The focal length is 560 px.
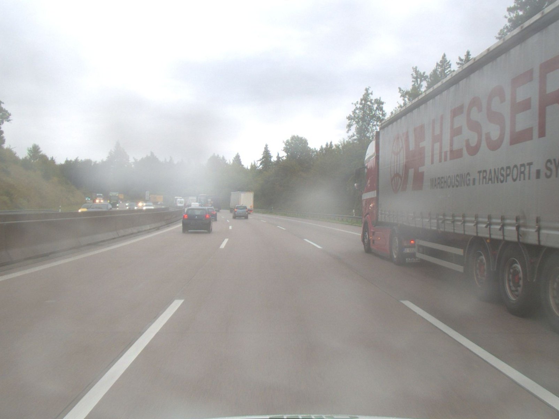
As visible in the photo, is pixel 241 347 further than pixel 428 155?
No

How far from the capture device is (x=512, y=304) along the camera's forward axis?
326 inches

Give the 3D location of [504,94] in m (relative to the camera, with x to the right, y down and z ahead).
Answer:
(3.41, -1.66, 8.51)

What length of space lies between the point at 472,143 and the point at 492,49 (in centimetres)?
160

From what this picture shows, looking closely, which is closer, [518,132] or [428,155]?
[518,132]

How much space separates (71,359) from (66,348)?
50 centimetres

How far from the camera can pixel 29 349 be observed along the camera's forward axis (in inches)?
241

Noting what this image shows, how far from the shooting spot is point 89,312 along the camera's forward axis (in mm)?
8188

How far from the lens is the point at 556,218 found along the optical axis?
276 inches

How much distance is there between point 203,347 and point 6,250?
10.3 m

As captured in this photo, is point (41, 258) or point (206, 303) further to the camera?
point (41, 258)

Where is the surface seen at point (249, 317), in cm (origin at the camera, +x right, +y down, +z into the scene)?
(-41, 143, 779)

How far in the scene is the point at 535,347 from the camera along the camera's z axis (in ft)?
20.5

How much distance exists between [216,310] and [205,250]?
11.2 meters

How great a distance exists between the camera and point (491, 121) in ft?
29.9

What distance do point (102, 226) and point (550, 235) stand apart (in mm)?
20153

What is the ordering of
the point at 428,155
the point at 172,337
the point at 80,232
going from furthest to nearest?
1. the point at 80,232
2. the point at 428,155
3. the point at 172,337

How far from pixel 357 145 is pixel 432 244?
58511mm

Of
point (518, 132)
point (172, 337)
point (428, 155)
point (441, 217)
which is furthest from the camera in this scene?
point (428, 155)

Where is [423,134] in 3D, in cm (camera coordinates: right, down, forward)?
(330, -163, 1285)

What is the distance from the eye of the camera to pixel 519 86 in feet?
26.5

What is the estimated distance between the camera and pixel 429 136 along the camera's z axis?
1250 cm

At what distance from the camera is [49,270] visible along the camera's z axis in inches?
523
